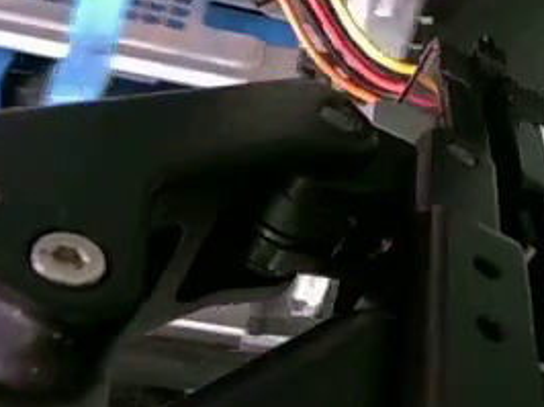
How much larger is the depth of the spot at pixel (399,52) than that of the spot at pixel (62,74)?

roughly 3.4 cm

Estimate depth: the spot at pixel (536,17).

roughly 16.3 cm

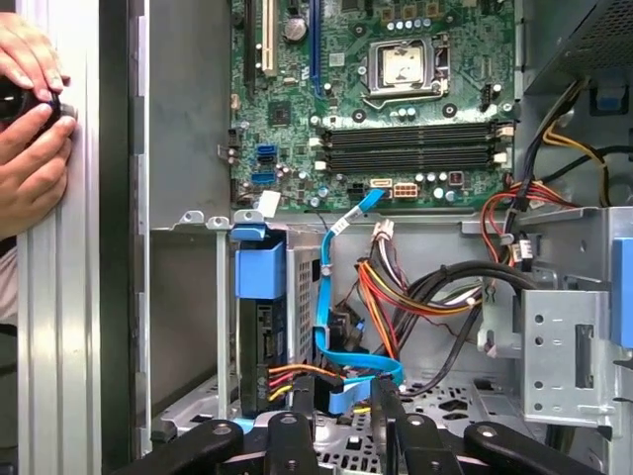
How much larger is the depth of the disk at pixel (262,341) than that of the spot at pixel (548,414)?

roughly 4.1 cm

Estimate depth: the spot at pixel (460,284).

roughly 32.9 cm

